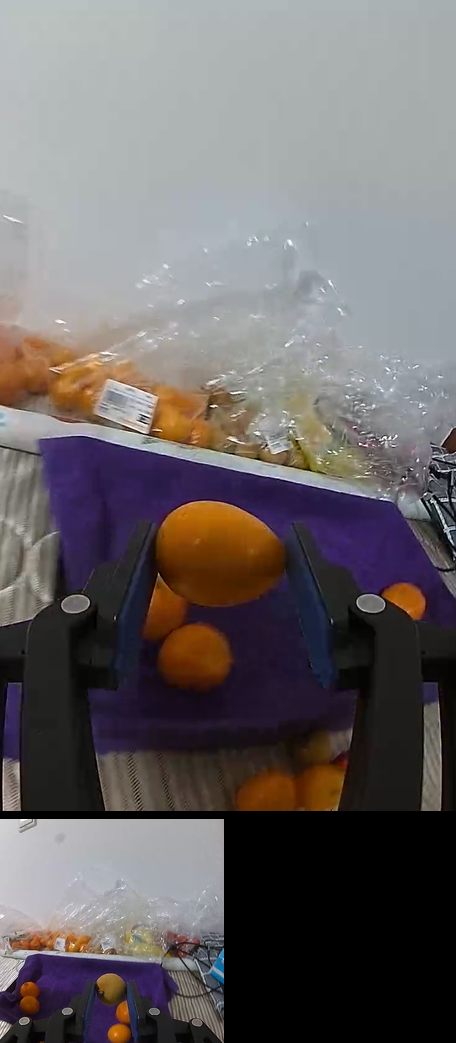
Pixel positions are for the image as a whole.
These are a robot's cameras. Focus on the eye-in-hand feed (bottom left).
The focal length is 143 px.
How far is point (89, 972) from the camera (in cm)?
34.0
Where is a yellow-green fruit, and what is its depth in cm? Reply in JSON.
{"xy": [111, 989], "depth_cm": 11.2}
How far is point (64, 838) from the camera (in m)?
0.35
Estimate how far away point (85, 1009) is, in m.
0.08
